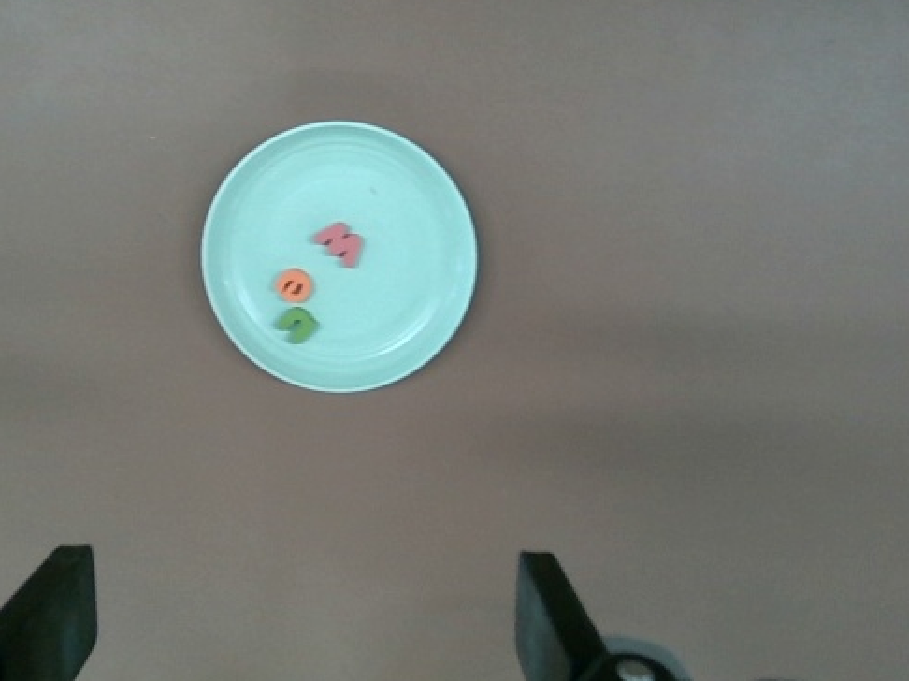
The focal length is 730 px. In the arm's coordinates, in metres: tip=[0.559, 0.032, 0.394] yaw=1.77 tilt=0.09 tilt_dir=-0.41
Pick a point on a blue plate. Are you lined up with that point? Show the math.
Blue plate: at (386, 311)
Spot straight below the gripper: (366, 285)
Gap right in the image ≈ 0.014 m
Gap up in the image ≈ -0.020 m
Image right, in the arm's axes = (cos(yaw), sin(yaw)) = (cos(1.77), sin(1.77)) = (-0.198, 0.980)
Image up, in the arm's axes = (-sin(yaw), cos(yaw)) = (-0.980, -0.198)
Move = gap right * image right + gap up * image up = 0.014 * (-0.198, 0.980) + (-0.020) * (-0.980, -0.198) = (0.017, 0.018) m
Target = tip + move = (0.559, 0.032) + (0.017, 0.018) = (0.576, 0.050) m
Distance to move = sqrt(0.017^2 + 0.018^2) = 0.025 m
Lined up (within 0.02 m)? 0.025 >= 0.02, so no
